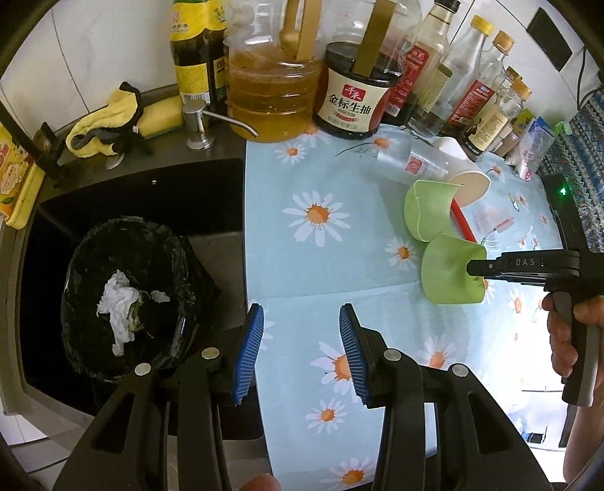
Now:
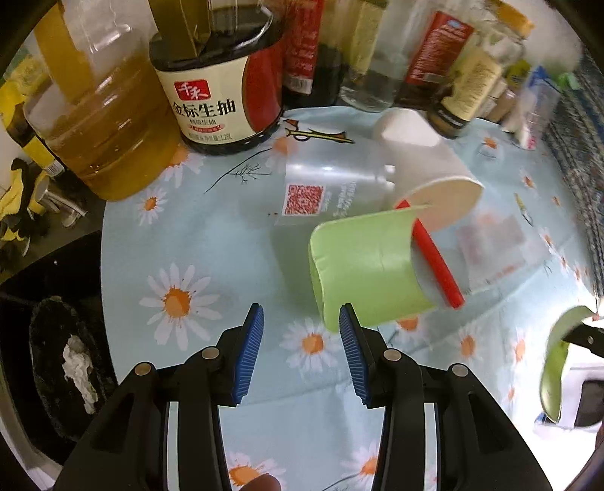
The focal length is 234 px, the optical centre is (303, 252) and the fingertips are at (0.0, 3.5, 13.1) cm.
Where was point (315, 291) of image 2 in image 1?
[407, 221]
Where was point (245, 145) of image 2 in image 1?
[359, 136]
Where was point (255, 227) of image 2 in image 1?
[370, 182]
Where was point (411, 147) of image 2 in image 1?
[454, 157]
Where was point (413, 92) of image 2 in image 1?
[450, 129]
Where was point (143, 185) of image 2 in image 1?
[283, 139]
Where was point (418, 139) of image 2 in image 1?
[456, 154]
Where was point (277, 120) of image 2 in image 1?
[377, 127]
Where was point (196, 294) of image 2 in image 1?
[333, 211]
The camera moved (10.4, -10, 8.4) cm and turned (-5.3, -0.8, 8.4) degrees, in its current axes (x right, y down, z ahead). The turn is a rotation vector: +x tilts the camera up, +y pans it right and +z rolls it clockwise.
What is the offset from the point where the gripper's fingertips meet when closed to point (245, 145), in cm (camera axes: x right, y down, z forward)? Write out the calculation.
Match in image 1: (359, 136)
Lens distortion: too large to triangulate
Estimated depth ≈ 17.9 cm
Right of the camera ≈ -4.9 cm
Down from the camera ≈ -9.1 cm
From the fingertips = (right, down, depth) - fingertips = (-4.9, -9.1, 17.9) - (0.0, 3.5, 13.1) = (-4.9, -12.6, 4.8) cm
Between the fingers? no
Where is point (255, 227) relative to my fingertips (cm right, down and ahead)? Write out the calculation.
Match in image 1: (370, 182)
Lens distortion: small
With the camera's turn undone = (370, 182) rotated by (5.3, 0.8, -8.4) degrees = (363, 148)
Disparity in x = 363 - 255 = 108 px
Pixels from centre = 363 - 303 = 60 px
Depth = (focal length * move right - pixels from centre * move ahead) / disparity = (234 * 10.4 - 60 * 8.4) / 108 = (2433.6 - 504) / 108 = 1929.6 / 108 = 17.9 cm
Right of the camera = (x - centre x) * depth / focal length = (255 - 303) * 17.9 / 234 = -3.7 cm
Down from the camera = (y - centre y) * depth / focal length = (227 - 252) * 17.9 / 234 = -1.9 cm
From the fingertips = (right, down, depth) - fingertips = (-3.7, -1.9, 17.9) - (0.0, 3.5, 13.1) = (-3.7, -5.4, 4.8) cm
Between the fingers? no
